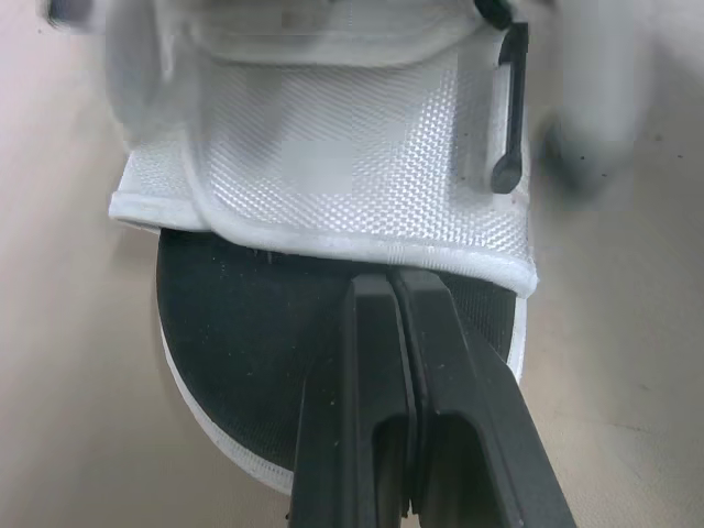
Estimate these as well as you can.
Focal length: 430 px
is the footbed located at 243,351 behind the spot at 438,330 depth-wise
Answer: yep
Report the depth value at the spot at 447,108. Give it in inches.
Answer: 4.1 inches
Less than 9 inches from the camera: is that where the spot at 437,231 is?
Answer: yep
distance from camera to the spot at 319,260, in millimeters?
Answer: 105 millimeters
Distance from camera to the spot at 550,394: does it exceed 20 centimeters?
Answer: nope
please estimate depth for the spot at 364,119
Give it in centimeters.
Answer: 10.9 centimeters
